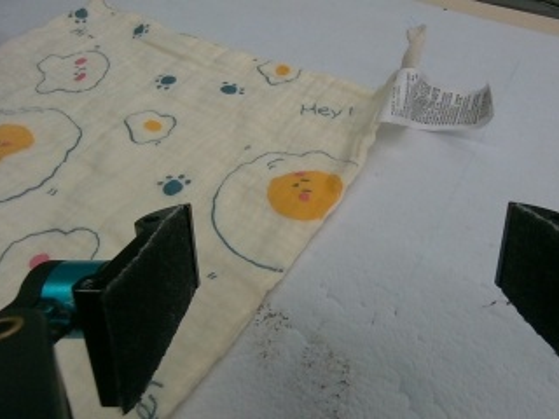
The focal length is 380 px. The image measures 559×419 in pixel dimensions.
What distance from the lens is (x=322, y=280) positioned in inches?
6.29

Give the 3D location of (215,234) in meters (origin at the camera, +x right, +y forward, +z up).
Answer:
(-0.029, 0.179, -0.012)

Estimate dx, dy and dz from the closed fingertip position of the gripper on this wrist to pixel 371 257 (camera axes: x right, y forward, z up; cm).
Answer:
(2.3, 5.3, -1.5)

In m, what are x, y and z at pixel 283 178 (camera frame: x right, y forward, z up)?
(0.003, 0.197, 0.016)

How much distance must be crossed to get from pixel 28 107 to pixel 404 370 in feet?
0.883

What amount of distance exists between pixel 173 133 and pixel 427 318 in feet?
0.554

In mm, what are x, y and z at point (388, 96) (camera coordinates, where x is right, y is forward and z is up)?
(61, 207, 63)

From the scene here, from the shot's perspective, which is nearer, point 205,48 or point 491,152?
point 491,152

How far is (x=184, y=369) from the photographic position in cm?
14.3

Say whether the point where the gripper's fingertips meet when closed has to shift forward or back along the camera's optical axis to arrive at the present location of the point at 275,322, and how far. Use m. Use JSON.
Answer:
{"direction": "forward", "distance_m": 0.039}

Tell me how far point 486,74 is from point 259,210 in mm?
180

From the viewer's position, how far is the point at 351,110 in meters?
0.227

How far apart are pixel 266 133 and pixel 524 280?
6.36 inches

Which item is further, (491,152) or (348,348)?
(491,152)

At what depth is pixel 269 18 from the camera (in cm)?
30.9

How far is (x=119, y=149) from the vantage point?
0.222m

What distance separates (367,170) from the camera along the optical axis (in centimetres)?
19.7

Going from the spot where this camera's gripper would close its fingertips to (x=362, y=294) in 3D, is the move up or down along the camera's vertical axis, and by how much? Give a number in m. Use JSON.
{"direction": "down", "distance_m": 0.028}

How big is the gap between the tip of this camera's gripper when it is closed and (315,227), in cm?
6.5

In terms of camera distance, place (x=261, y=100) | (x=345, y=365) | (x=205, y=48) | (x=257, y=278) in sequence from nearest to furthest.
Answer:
(x=345, y=365), (x=257, y=278), (x=261, y=100), (x=205, y=48)

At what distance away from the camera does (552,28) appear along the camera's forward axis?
0.903 ft

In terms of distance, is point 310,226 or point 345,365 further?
point 310,226

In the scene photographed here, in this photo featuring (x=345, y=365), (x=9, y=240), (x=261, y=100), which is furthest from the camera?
(x=261, y=100)

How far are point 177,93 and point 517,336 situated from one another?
0.230 meters

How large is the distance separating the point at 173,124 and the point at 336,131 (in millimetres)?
97

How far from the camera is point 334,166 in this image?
0.654 feet

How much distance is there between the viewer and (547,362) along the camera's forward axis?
5.15 inches
